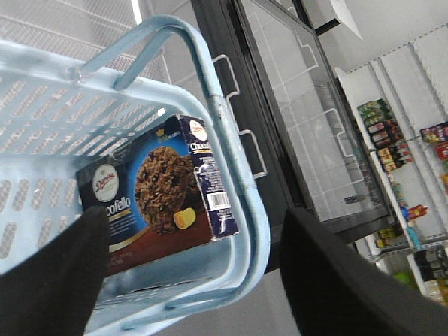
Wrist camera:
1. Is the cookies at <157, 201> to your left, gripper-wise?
Yes.
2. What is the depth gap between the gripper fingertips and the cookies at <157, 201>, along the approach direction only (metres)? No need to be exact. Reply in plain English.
For the fingertips to be even with the cookies at <157, 201>, the arm must advance 0.19 metres.
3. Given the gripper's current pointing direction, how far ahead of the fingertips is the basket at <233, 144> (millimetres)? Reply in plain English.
The approach depth from the fingertips to the basket at <233, 144> is about 82 millimetres.
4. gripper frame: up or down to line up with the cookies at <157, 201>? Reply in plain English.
In the end effector's frame, pointing straight at the cookies at <157, 201> requires the gripper to move down.
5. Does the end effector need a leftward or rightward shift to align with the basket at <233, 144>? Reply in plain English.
Relative to the gripper, the basket at <233, 144> is on the right.
